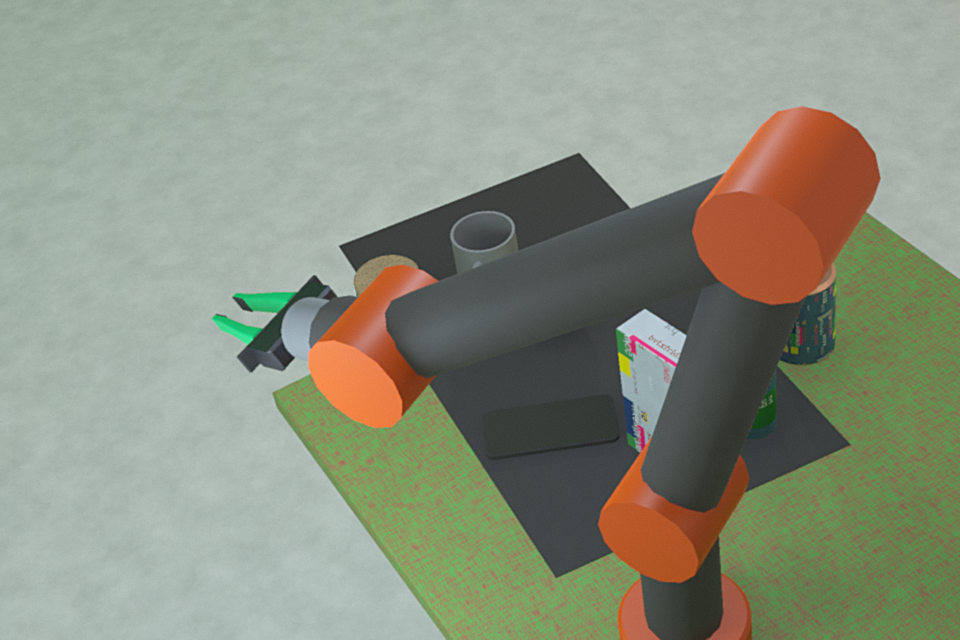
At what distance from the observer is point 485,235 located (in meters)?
1.903

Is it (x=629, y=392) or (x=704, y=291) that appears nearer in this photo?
(x=704, y=291)

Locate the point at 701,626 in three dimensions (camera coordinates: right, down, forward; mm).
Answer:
(200, 276, 1452)

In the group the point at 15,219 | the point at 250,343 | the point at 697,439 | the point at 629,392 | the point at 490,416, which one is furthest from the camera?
the point at 15,219

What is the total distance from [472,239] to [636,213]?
2.476 feet

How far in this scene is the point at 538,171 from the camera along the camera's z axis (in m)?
2.089

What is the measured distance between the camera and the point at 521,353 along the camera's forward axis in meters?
1.836

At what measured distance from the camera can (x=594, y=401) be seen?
5.743ft

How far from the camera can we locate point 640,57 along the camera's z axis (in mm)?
3594

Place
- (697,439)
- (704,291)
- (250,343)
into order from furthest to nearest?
(250,343), (697,439), (704,291)

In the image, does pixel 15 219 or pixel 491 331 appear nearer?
pixel 491 331

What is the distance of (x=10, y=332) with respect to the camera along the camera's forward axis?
124.85 inches

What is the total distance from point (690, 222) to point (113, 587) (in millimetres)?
1772

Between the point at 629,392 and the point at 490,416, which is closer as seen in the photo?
the point at 629,392

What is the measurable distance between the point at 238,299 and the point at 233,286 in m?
1.636

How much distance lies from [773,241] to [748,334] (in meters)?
0.114

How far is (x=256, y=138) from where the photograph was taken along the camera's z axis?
356.2 cm

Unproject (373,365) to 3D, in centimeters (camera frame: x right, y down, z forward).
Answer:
(-8.5, 3.6, 128.9)

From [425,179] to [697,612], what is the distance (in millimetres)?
2027

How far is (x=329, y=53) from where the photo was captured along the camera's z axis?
378.6 cm

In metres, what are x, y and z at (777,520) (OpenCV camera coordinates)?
(0.296, 0.200, 1.604)

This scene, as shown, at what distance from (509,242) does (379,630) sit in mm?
893

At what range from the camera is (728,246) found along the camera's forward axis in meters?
1.087
